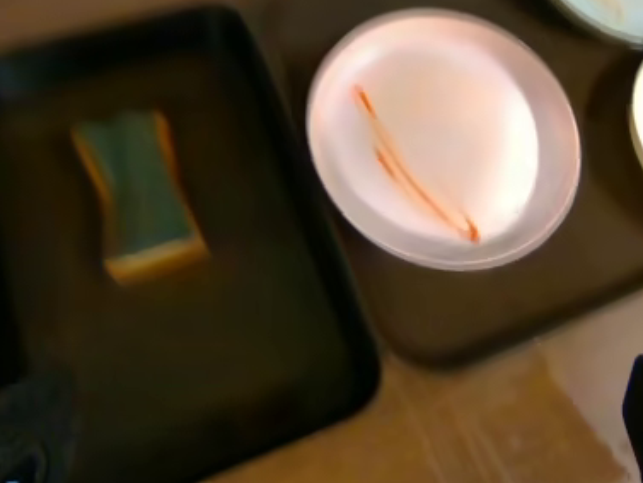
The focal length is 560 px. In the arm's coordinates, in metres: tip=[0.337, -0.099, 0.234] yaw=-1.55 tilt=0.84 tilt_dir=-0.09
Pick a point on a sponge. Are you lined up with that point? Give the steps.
Sponge: at (152, 238)
Spot straight below the gripper: (302, 405)
Offset right in the picture ≈ -0.089 m
Offset up in the picture ≈ 0.088 m
Picture right, in the arm's axes = (cos(yaw), sin(yaw)) = (cos(-1.55), sin(-1.55)) = (0.021, -1.000)
Picture up, in the arm's axes = (-sin(yaw), cos(yaw)) = (1.000, 0.021)
Move = offset right × picture right + offset up × picture up = -0.089 × (0.021, -1.000) + 0.088 × (1.000, 0.021) = (0.086, 0.091) m
Target = tip + move = (0.337, -0.099) + (0.086, 0.091) = (0.423, -0.008) m
Distance to move = √(0.086² + 0.091²) = 0.125 m
Lined up (within 0.02 m)? 0.125 ≥ 0.02, so no
